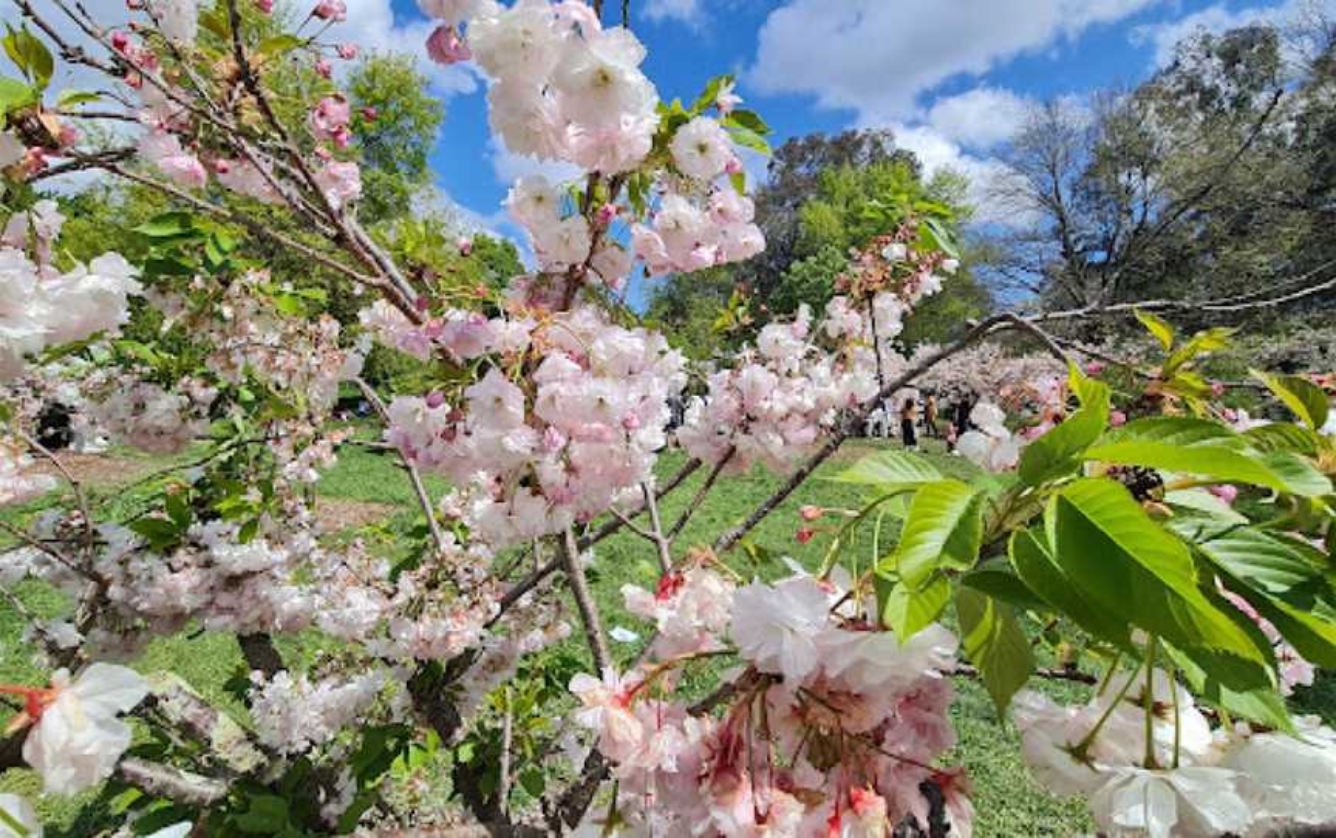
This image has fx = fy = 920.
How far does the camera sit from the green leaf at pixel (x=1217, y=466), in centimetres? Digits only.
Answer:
36.0
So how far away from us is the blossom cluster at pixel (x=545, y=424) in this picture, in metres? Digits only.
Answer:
0.697
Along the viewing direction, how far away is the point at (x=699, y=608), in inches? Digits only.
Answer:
22.2
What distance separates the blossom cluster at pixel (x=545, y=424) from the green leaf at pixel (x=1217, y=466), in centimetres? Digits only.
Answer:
45.8
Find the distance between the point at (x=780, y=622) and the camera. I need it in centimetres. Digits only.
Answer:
45.4
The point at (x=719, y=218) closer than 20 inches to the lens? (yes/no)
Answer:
No.
